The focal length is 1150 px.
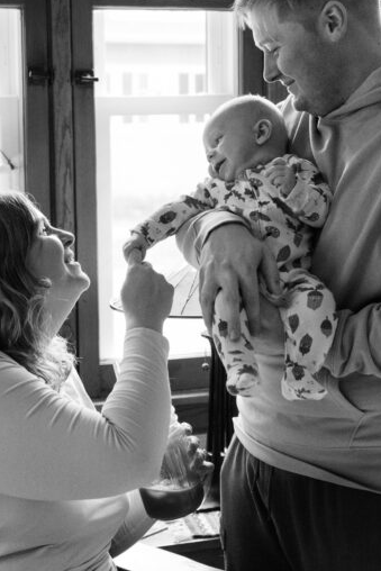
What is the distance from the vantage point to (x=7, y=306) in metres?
1.61

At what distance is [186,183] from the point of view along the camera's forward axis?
2.92m

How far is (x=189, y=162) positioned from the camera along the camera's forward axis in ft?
9.56

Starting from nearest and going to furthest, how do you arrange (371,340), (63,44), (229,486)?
(371,340) < (229,486) < (63,44)

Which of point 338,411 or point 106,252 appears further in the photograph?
point 106,252

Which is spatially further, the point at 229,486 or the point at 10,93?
the point at 10,93

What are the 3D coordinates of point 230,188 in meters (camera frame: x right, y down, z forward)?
(0.06, -0.15, 1.75)

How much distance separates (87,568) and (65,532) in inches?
3.3

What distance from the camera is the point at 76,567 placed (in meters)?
1.62

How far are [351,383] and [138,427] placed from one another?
298mm

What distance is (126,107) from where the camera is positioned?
2.84 m

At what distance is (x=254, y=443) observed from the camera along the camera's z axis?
67.8 inches

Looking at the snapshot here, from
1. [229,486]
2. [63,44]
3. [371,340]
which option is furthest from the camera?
[63,44]

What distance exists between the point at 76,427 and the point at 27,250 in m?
0.28

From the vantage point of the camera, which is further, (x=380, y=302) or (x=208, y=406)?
(x=208, y=406)

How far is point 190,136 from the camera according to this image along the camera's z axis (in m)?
2.91

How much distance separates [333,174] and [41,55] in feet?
4.12

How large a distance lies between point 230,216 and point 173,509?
454 millimetres

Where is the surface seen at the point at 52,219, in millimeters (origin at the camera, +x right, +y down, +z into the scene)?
(-332, -158, 2763)

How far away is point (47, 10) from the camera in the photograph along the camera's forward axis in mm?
2706

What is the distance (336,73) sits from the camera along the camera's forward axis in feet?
5.29

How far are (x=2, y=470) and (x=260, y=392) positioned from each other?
1.35ft

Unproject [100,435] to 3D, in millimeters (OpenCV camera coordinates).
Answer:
(-120, 201, 1541)
